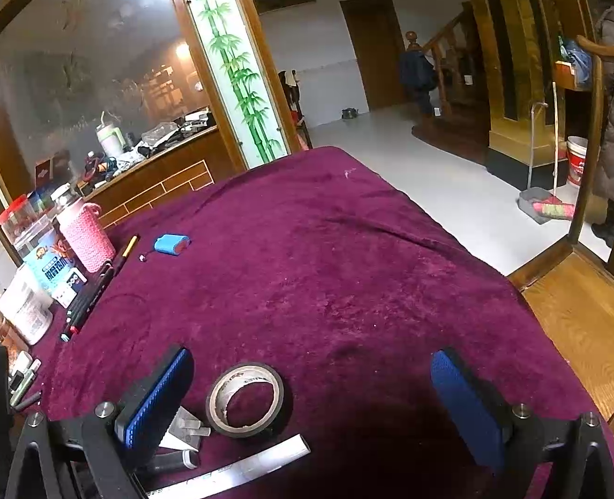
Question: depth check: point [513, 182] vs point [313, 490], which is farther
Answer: Point [513, 182].

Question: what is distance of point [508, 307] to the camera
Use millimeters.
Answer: Approximately 174 mm.

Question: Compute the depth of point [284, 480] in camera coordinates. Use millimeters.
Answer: Approximately 129 mm.

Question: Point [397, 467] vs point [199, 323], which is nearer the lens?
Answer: Point [397, 467].

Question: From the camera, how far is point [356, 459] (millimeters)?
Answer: Approximately 131 mm.

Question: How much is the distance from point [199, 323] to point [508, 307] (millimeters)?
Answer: Approximately 278 mm.

